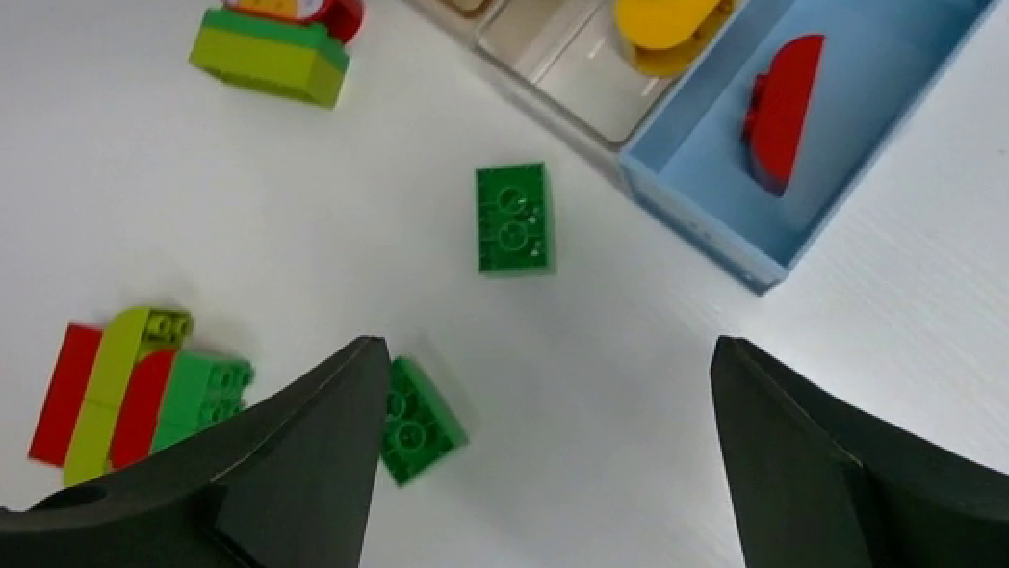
Prompt: What's the biggest dimension of the green brick at <513, 193>?
Response: Measured along its longest side, the green brick at <513, 193> is about 0.047 m.

Prompt: Quick check: the green brick at <513, 193> wider than 0.02 m?
Response: Yes

